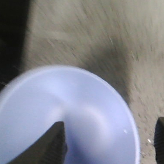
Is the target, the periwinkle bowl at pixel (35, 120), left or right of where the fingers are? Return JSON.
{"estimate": "left"}

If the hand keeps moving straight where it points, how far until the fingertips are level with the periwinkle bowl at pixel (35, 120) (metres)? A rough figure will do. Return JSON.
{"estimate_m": 0.12}

